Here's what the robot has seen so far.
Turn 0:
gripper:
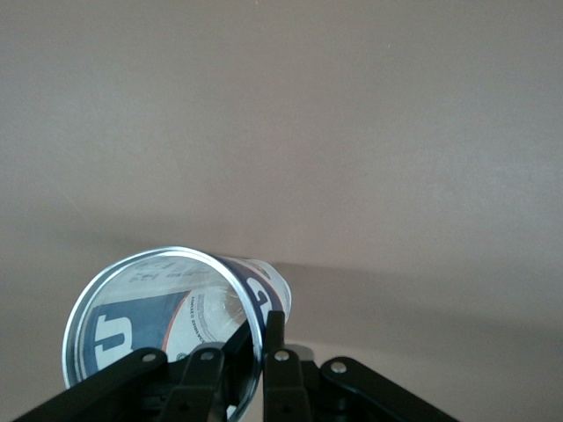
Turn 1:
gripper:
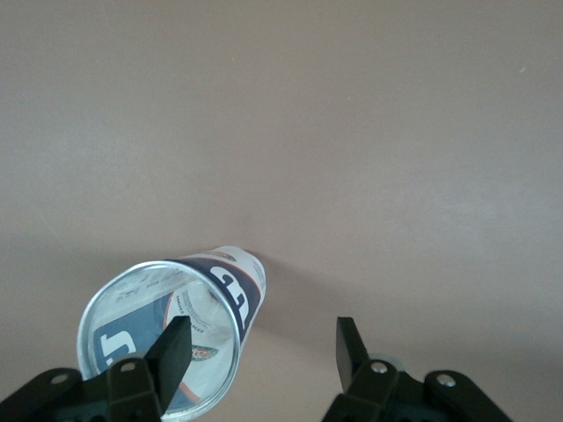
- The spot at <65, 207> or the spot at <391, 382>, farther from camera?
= spot at <65, 207>
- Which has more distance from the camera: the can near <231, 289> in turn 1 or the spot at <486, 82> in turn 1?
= spot at <486, 82> in turn 1
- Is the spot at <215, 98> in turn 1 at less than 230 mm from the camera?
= No.
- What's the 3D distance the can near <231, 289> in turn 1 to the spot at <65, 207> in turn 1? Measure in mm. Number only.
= 279
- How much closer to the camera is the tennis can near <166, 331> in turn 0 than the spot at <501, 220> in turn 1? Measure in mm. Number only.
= 141
